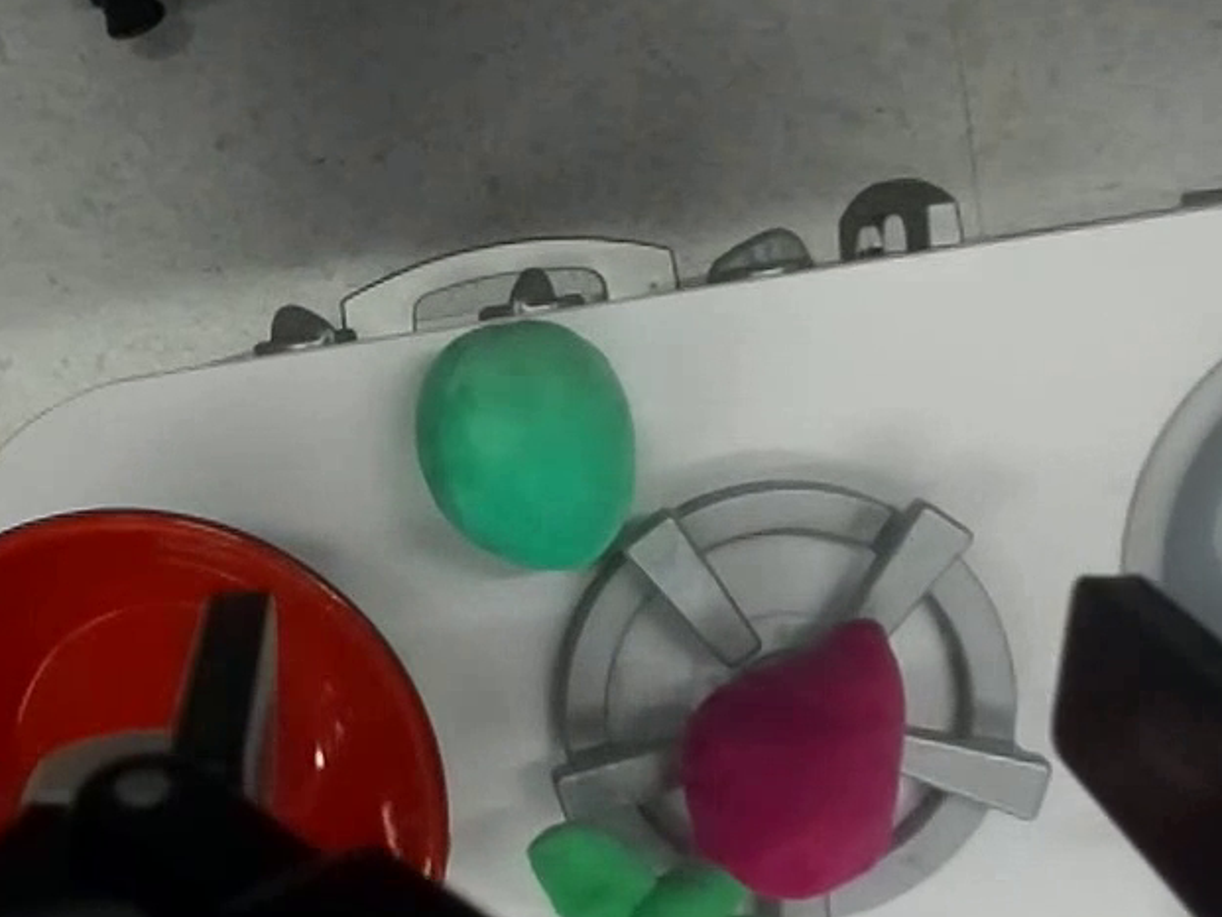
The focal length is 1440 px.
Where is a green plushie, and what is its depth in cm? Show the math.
Location: (524, 420)
Opposite edges: (525, 321), (525, 565)
Span in the image = 565 − 321 = 244 px
Actual span ≈ 7.2 cm
Depth = focal length × actual span / span in the image = 1440 × 7.2 / 244 = 42.5 cm
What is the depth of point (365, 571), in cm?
44.9
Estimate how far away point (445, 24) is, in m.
0.85
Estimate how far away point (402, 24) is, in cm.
85.1
